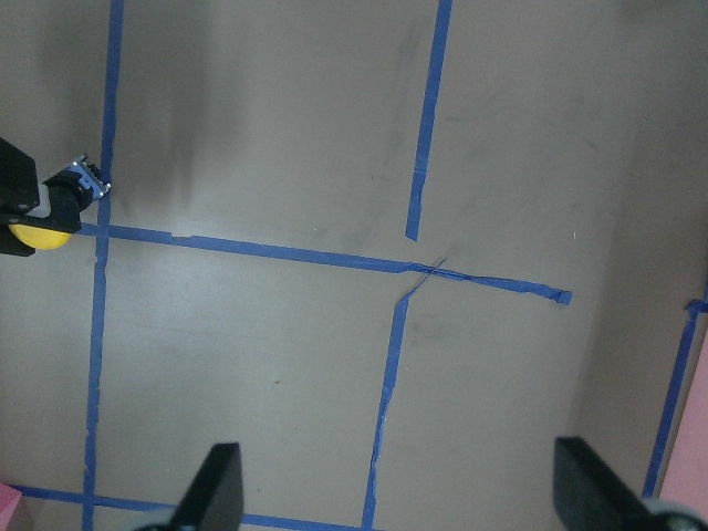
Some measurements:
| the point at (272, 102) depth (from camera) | 15.6 inches |
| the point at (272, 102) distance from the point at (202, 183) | 3.3 inches |
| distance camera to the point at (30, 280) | 16.5 inches |
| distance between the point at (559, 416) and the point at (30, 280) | 17.9 inches |
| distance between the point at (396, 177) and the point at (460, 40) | 4.4 inches |
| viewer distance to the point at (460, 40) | 15.3 inches |
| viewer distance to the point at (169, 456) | 17.4 inches |
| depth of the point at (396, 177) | 15.9 inches |
